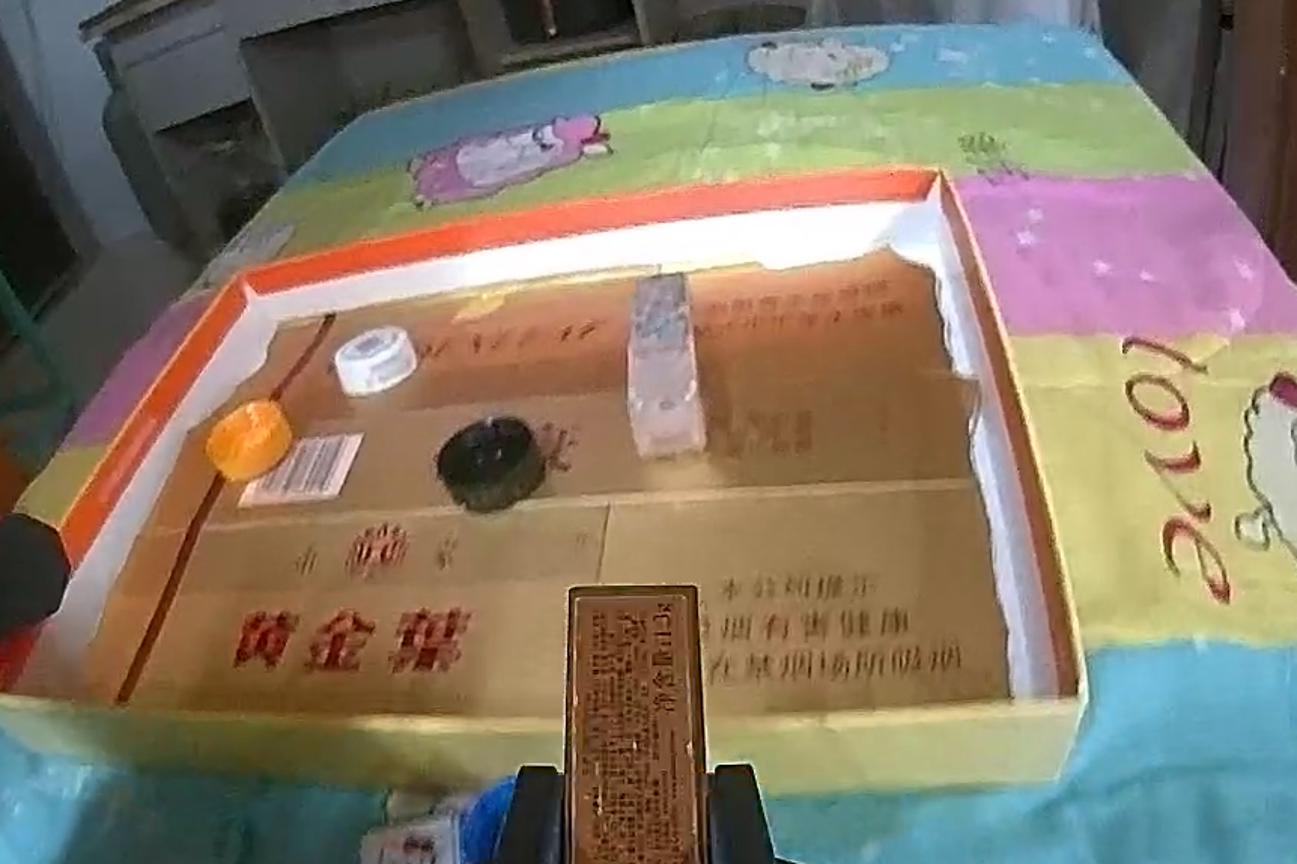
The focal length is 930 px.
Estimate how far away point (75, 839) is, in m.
0.223
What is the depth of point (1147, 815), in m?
0.171
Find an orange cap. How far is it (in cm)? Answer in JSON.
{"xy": [246, 437], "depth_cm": 30.4}
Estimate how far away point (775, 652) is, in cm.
22.0
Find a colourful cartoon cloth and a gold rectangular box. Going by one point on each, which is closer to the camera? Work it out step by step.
Colourful cartoon cloth: pixel (1290, 837), depth ≈ 15.8 cm
Gold rectangular box: pixel (638, 756), depth ≈ 11.7 cm
Depths: 11.7 < 15.8
Closer: gold rectangular box
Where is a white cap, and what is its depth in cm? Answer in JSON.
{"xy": [370, 362], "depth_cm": 32.3}
